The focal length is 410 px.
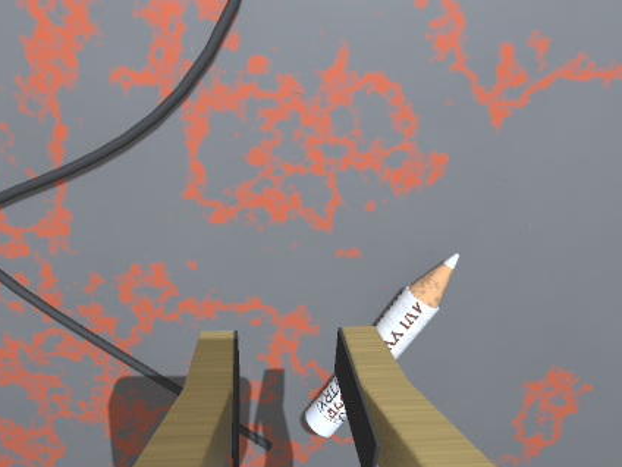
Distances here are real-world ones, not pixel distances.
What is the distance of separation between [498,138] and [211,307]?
15.6 centimetres

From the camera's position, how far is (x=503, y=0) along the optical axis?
0.571ft

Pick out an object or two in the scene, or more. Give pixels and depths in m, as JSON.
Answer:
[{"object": "marker", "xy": [395, 334], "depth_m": 0.207}]

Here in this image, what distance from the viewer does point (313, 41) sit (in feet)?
0.552

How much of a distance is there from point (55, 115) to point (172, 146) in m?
0.052

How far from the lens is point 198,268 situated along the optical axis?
19.8cm

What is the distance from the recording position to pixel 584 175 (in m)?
0.208

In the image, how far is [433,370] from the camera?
0.241 metres

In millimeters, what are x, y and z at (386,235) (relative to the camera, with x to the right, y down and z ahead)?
(35, 1, 206)

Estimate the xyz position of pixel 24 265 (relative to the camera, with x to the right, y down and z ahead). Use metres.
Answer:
(-0.145, 0.016, 0.185)

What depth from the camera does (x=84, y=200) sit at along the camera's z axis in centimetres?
17.7

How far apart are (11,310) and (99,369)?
0.057m

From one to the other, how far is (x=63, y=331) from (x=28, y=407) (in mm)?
63

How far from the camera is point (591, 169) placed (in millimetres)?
207

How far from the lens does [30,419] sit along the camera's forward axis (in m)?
0.220
